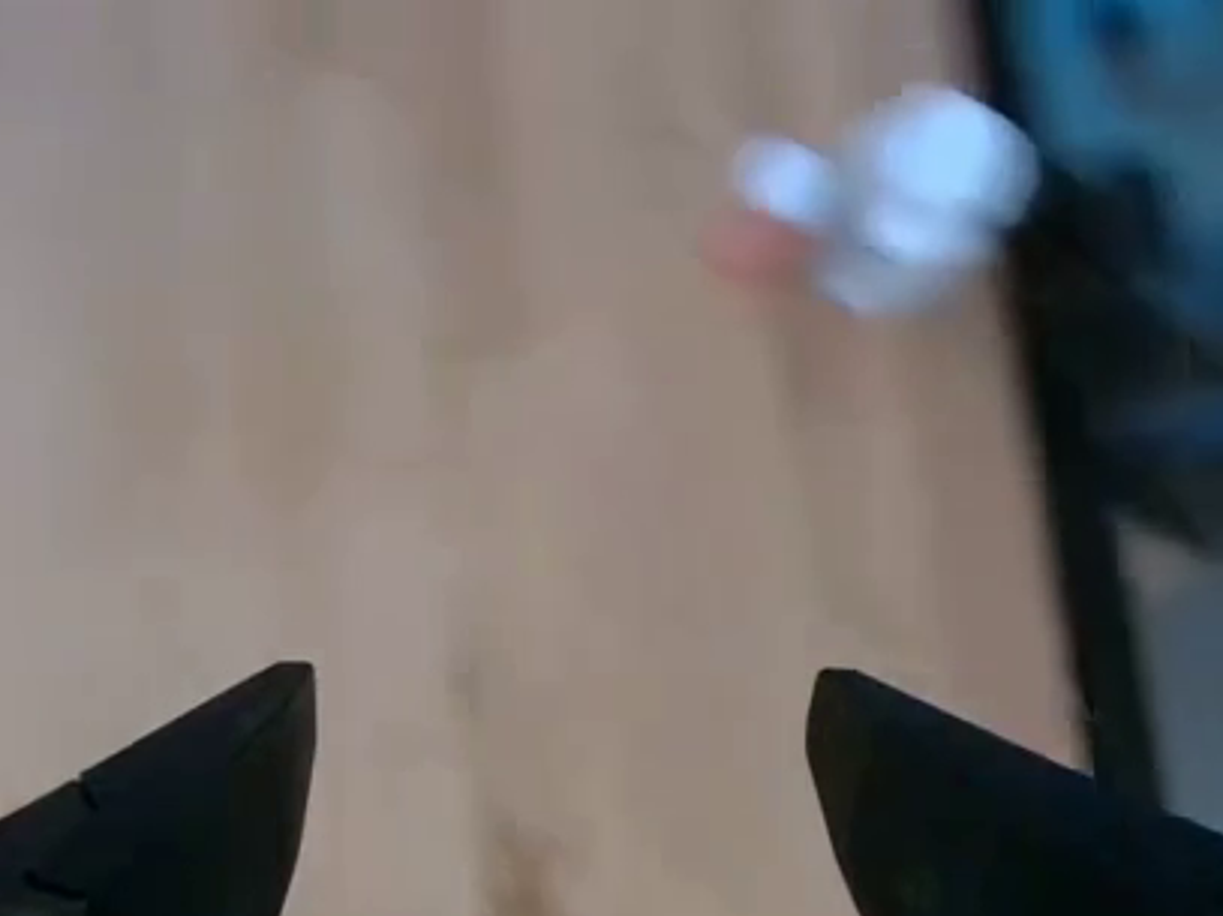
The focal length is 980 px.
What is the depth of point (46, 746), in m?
0.385
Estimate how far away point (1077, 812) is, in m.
0.069
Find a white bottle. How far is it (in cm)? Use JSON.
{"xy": [911, 205], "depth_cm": 32.5}
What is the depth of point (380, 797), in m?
0.379
